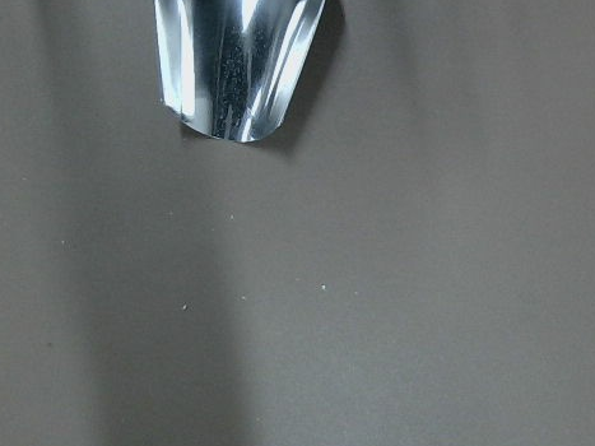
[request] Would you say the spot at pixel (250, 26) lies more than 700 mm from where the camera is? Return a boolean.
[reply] False
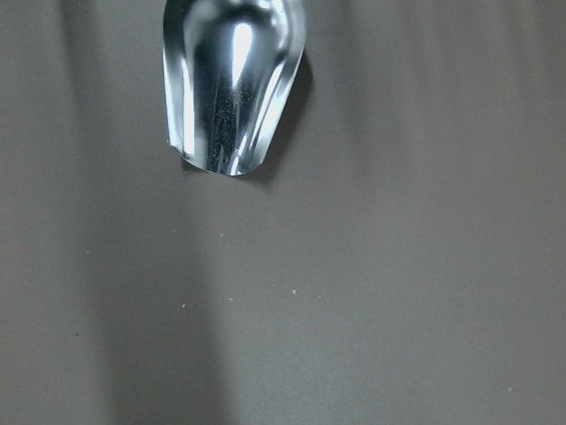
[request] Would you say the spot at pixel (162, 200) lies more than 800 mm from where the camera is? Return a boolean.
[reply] False
